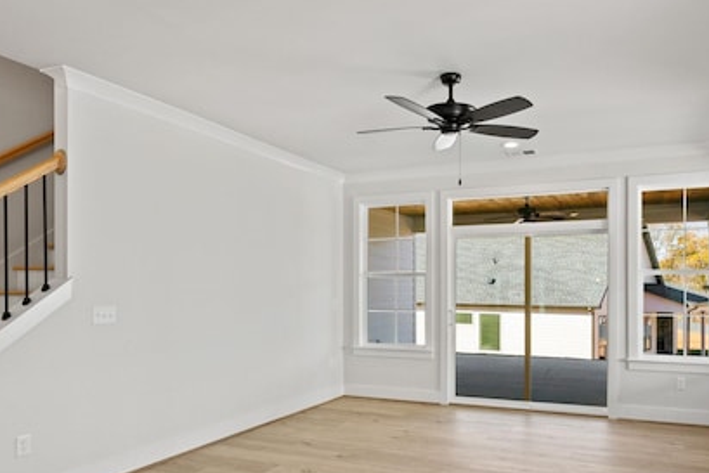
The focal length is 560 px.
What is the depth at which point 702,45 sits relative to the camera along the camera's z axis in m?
2.95

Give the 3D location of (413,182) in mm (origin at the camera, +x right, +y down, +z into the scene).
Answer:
(677, -588, 6258)

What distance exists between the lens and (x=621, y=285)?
199 inches

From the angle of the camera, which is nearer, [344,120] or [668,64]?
[668,64]

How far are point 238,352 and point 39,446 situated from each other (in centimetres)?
176

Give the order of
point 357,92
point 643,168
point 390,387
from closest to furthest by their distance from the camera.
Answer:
point 357,92, point 643,168, point 390,387

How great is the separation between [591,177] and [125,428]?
452 cm

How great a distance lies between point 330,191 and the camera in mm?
6387

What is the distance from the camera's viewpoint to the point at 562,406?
5.38 metres

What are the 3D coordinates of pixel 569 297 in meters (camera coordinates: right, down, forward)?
(2.25, 0.63, 5.58)

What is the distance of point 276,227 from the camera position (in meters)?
5.52

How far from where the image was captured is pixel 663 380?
189 inches

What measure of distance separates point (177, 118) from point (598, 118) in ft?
10.6

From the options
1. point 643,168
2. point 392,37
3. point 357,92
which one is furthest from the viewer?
point 643,168

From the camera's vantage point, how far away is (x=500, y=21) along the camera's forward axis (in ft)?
9.29

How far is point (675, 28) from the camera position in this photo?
2785 millimetres

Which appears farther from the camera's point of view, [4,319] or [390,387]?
[390,387]

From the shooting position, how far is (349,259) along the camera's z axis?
6.54 meters

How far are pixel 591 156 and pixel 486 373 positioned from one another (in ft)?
9.29

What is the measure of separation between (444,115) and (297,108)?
4.21 feet

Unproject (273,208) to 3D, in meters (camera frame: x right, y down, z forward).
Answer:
(-0.75, -0.25, 5.49)

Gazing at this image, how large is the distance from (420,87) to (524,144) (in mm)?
1758

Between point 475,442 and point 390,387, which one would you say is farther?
point 390,387
